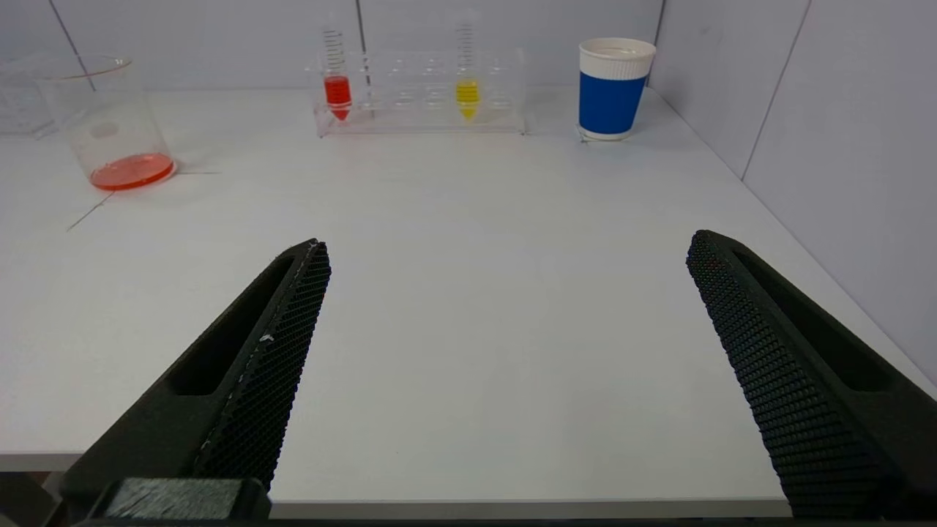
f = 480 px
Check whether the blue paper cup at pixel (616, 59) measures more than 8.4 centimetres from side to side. No
